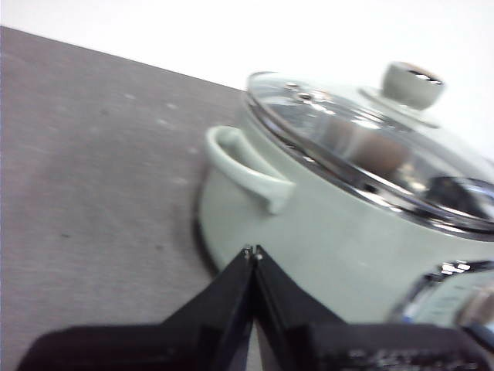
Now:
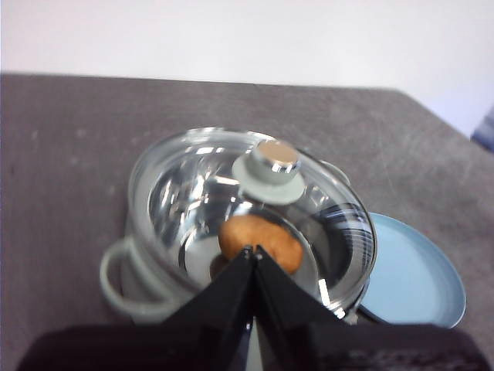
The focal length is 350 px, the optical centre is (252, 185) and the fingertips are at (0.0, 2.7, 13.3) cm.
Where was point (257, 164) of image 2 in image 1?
[397, 73]
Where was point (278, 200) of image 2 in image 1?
[413, 116]
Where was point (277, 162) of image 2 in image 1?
[422, 72]
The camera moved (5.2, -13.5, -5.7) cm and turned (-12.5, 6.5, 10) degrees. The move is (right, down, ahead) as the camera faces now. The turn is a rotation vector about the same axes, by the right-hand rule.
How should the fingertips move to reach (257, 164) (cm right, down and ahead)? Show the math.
Match in image 1: (397, 73)
Lens distortion: small
With the camera's turn undone = (397, 73) rotated by (12.5, -6.5, -10) degrees = (336, -35)
Parallax in y = -35 - 164 = -199 px
Pixels from centre = -35 - 185 = -220 px
Depth = (focal length * move down - pixels from centre * move ahead) / parallax = (350 * (-13.5) - (-220) * (-5.7)) / (-199) = (-4725 - 1254) / (-199) = -5979 / (-199) = 30.0 cm
Right of the camera = (x - centre x) * depth / focal length = (257 - 252) * 30.0 / 350 = 0.4 cm
Down from the camera = (y - centre y) * depth / focal length = (164 - 185) * 30.0 / 350 = -1.8 cm
Offset = (right, down, depth) - fingertips = (0.4, -1.8, 30.0) - (0.0, 2.7, 13.3) = (0.4, -4.5, 16.7) cm
Between the fingers? no
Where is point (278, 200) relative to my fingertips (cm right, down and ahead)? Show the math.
Match in image 1: (413, 116)
Lens distortion: small
With the camera's turn undone = (413, 116) rotated by (12.5, -6.5, -10) degrees = (356, 12)
Parallax in y = 12 - 200 = -188 px
Pixels from centre = 12 - 185 = -173 px
Depth = (focal length * move down - pixels from centre * move ahead) / parallax = (350 * (-13.5) - (-173) * (-5.7)) / (-188) = (-4725 - 986.1) / (-188) = -5711.1 / (-188) = 30.4 cm
Right of the camera = (x - centre x) * depth / focal length = (278 - 252) * 30.4 / 350 = 2.3 cm
Down from the camera = (y - centre y) * depth / focal length = (200 - 185) * 30.4 / 350 = 1.3 cm
Offset = (right, down, depth) - fingertips = (2.3, 1.3, 30.4) - (0.0, 2.7, 13.3) = (2.3, -1.4, 17.1) cm
Between the fingers? no
